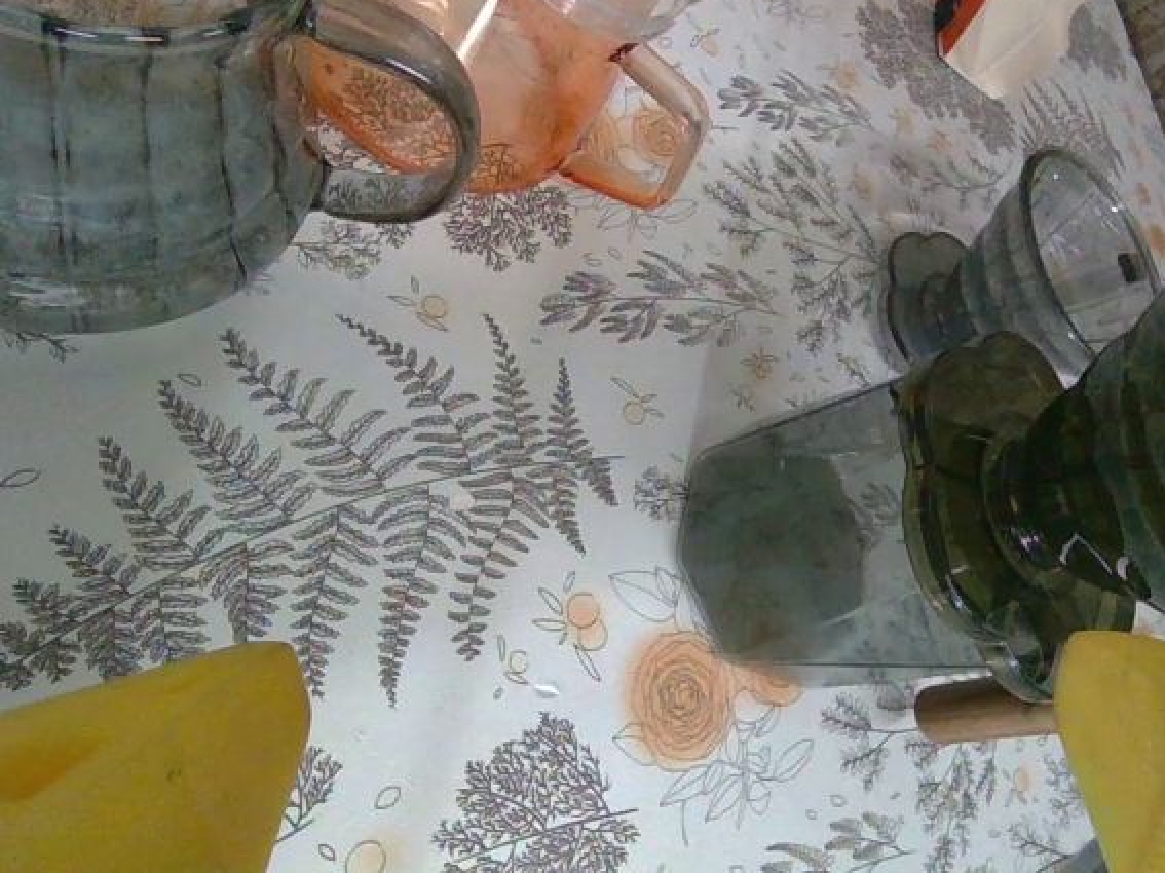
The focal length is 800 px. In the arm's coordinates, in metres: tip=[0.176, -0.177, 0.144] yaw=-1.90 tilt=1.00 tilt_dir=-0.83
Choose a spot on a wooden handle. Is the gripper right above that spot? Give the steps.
Wooden handle: pixel (974, 709)
Spot straight below the gripper: (354, 690)
Gap right in the image ≈ 0.195 m
Gap up in the image ≈ -0.008 m
Image right, in the arm's axes = (cos(yaw), sin(yaw)) = (cos(-1.90), sin(-1.90)) = (-0.323, -0.946)
Image up, in the arm's axes = (-sin(yaw), cos(yaw)) = (0.946, -0.323)
Move = gap right × image right + gap up × image up = 0.195 × (-0.323, -0.946) + (-0.008) × (0.946, -0.323) = (-0.071, -0.182) m
Goal = tip + move = (0.176, -0.177) + (-0.071, -0.182) = (0.105, -0.359) m
Length of the move = √((-0.071)² + (-0.182)²) = 0.195 m
Lined up (within 0.02 m)? 0.195 ≥ 0.02, so no
